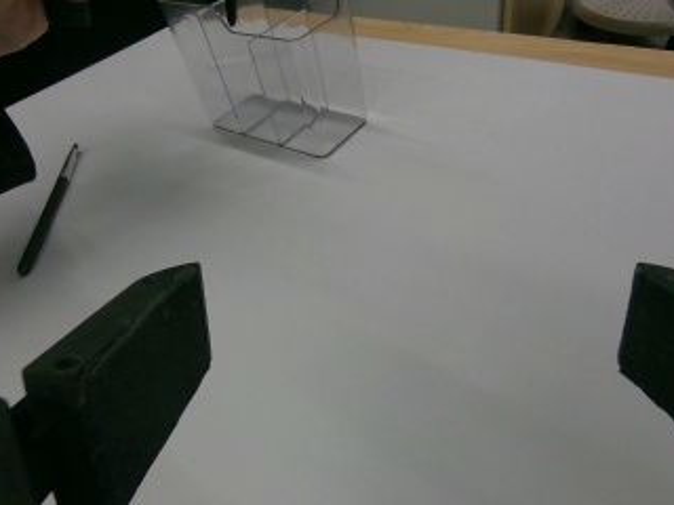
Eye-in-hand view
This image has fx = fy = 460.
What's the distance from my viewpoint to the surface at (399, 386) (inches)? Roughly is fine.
8
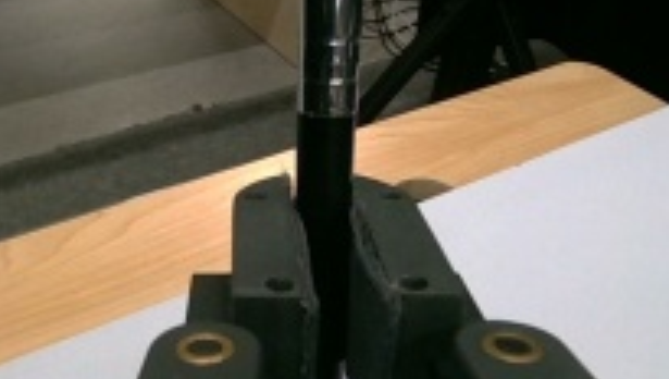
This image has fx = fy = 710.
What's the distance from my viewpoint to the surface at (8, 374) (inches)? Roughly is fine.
11
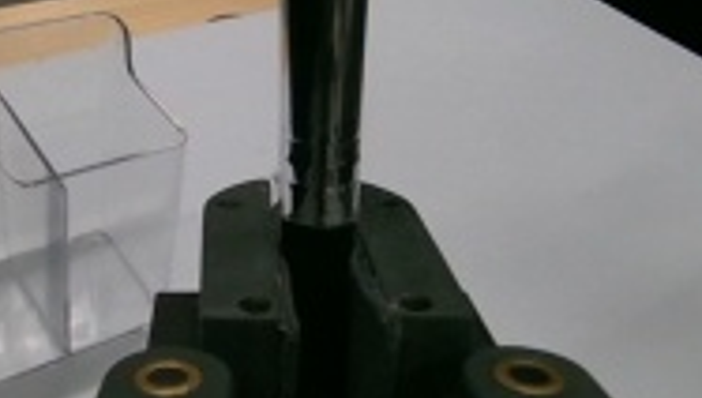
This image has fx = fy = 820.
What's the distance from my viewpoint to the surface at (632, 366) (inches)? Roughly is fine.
13
